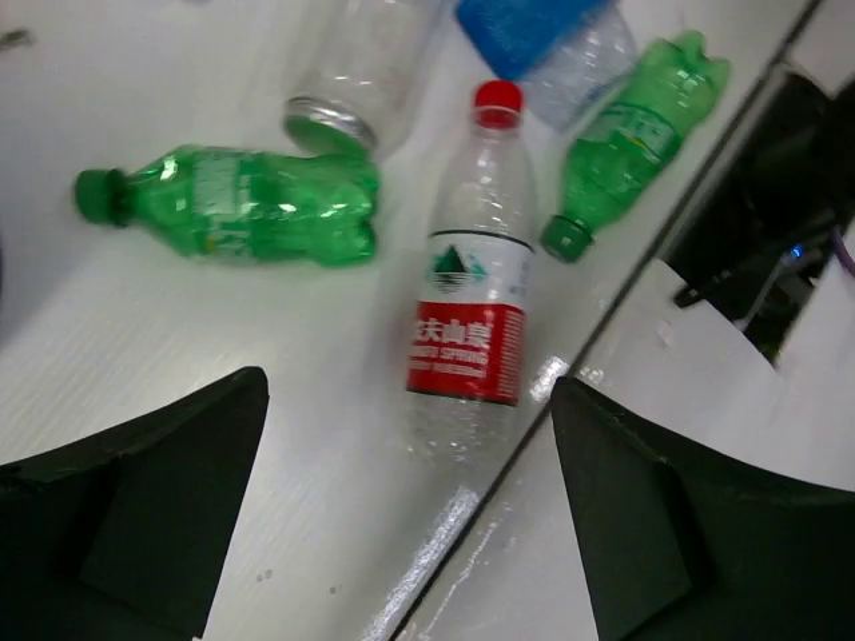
Q1. What gripper opening do I need for the green bottle at x=233, y=203, in centimeters?
A1. 5.6

Q2. please estimate depth for the red-cap bottle at x=472, y=299
I need it in centimeters.
A2. 27.6

Q3. Whats the length of the green bottle at x=233, y=203
I need it in centimeters.
A3. 15.3

Q4. Camera distance of the green bottle at x=233, y=203, in centimeters?
A4. 25.7

